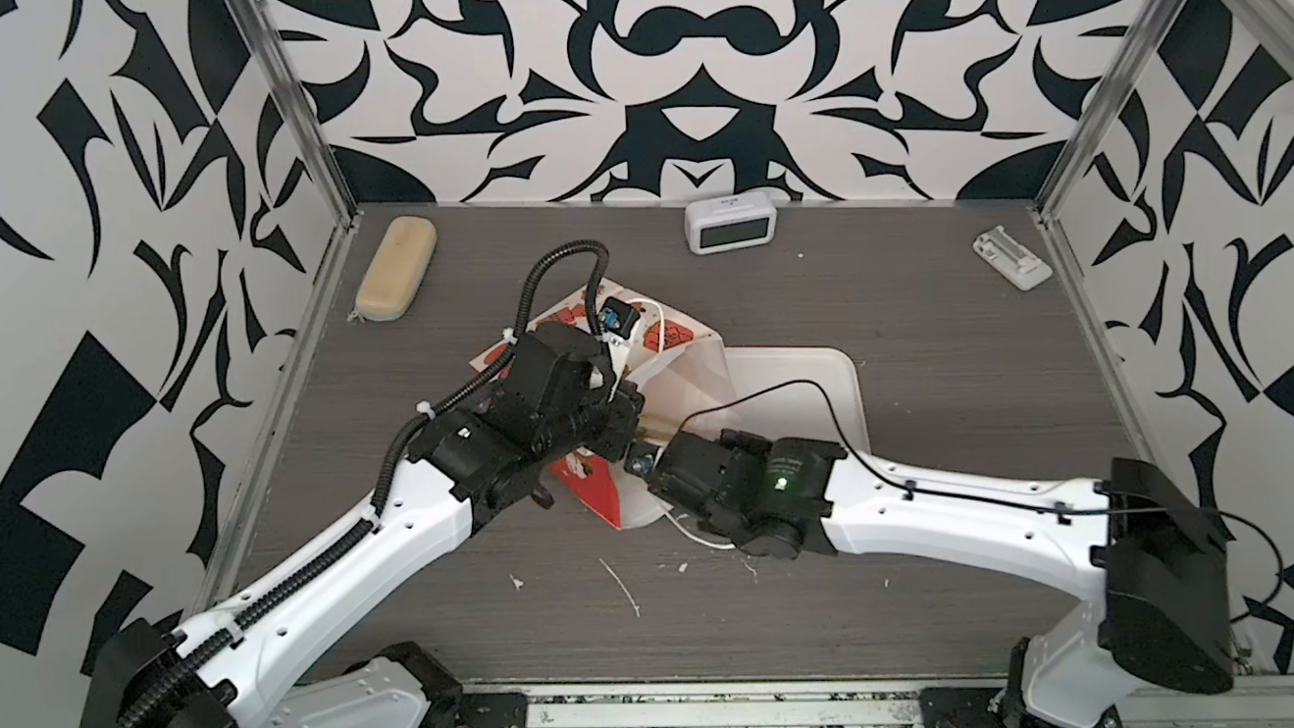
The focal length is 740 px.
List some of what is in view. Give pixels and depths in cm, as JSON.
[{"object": "beige glasses case", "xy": [392, 276], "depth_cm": 110.3}, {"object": "small white device", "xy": [1002, 249], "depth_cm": 116.2}, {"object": "white digital clock", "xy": [724, 224], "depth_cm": 113.0}]
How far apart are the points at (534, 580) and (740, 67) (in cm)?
74.3
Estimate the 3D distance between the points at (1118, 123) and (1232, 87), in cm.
22.1
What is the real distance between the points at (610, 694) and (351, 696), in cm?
30.3
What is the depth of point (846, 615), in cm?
82.4
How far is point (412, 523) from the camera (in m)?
0.499
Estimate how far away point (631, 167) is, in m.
1.222
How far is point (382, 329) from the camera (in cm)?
107.6
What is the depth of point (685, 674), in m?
0.789
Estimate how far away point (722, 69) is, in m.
1.089
